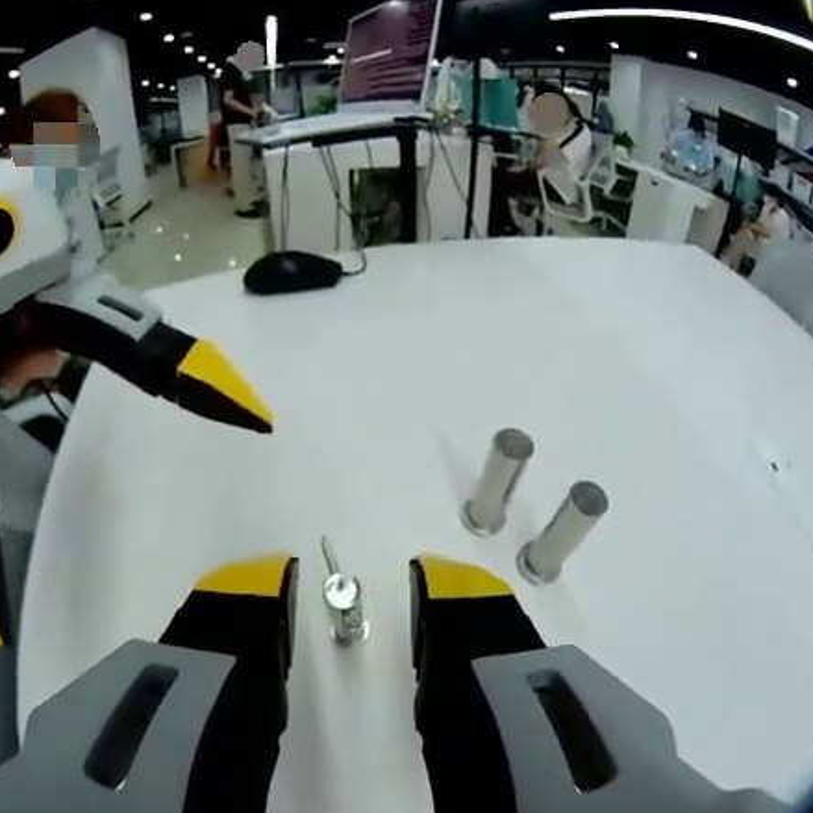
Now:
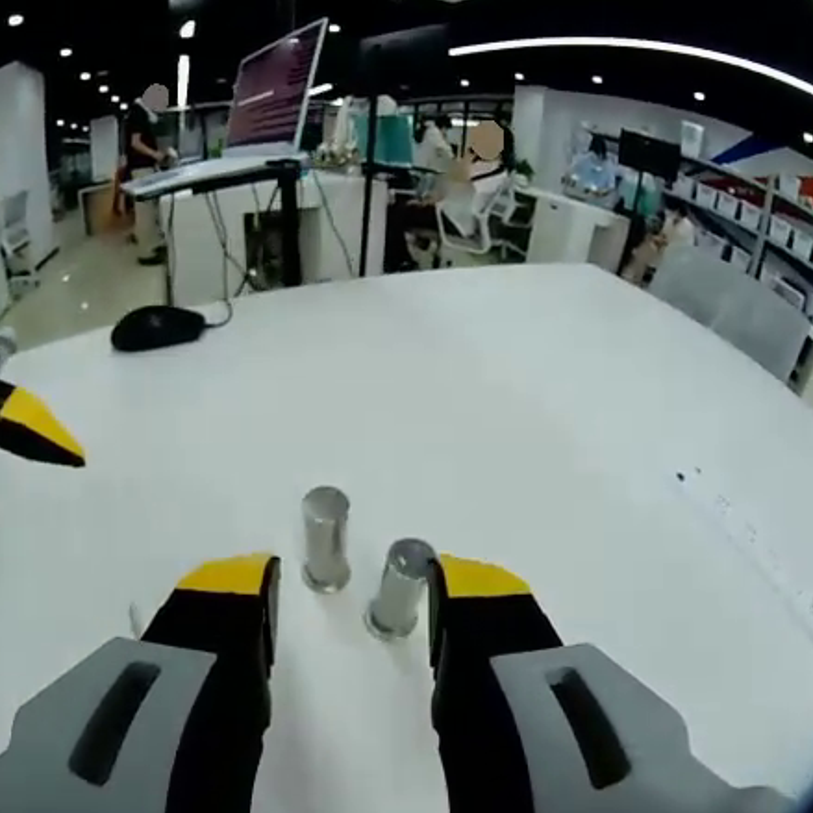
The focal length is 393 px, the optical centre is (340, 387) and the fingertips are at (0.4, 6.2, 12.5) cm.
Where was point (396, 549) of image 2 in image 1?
[575, 491]
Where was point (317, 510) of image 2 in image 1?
[503, 448]
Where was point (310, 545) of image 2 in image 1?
[484, 481]
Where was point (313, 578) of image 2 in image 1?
[472, 520]
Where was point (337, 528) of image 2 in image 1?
[518, 467]
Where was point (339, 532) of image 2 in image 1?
[518, 471]
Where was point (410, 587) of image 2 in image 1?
[578, 526]
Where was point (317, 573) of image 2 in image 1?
[476, 515]
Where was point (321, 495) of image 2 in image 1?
[506, 436]
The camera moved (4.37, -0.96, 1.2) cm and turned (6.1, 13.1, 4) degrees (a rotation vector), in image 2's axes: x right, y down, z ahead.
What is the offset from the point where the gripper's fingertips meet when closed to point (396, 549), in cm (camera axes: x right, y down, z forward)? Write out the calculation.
In image 1: (575, 491)
Lens distortion: too large to triangulate
Depth ≈ 13.9 cm
Right of the camera ≈ 2.1 cm
Down from the camera ≈ 6.1 cm
From the fingertips = (right, down, depth) - fingertips = (2.1, 6.1, 13.9) - (0.4, 6.2, 12.5) = (1.7, -0.1, 1.4) cm
If I closed now, would that point be between the fingertips? maybe
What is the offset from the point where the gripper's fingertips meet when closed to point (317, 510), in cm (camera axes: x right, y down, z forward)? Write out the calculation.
In image 1: (503, 448)
Lens distortion: too large to triangulate
Depth ≈ 15.4 cm
Right of the camera ≈ -0.9 cm
Down from the camera ≈ 5.0 cm
From the fingertips = (right, down, depth) - fingertips = (-0.9, 5.0, 15.4) - (0.4, 6.2, 12.5) = (-1.3, -1.2, 2.9) cm
If I closed now, would that point be between the fingertips? no
